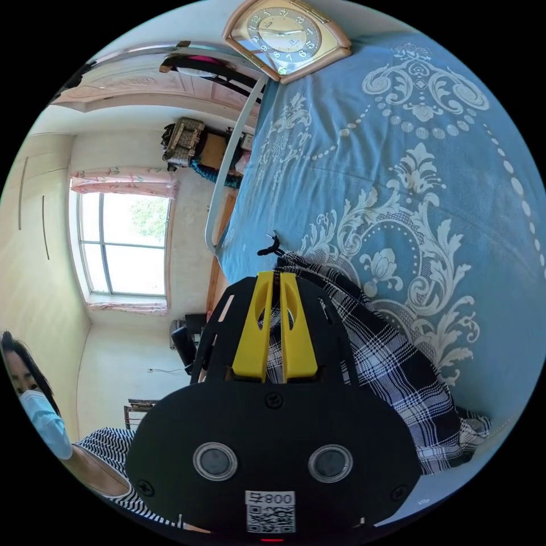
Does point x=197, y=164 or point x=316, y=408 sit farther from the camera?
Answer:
point x=197, y=164
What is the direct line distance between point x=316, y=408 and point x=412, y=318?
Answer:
21 centimeters
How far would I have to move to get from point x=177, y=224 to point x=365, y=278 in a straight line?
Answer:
359 centimeters
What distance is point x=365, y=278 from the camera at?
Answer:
22 centimeters
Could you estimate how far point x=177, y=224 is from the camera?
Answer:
290 centimeters
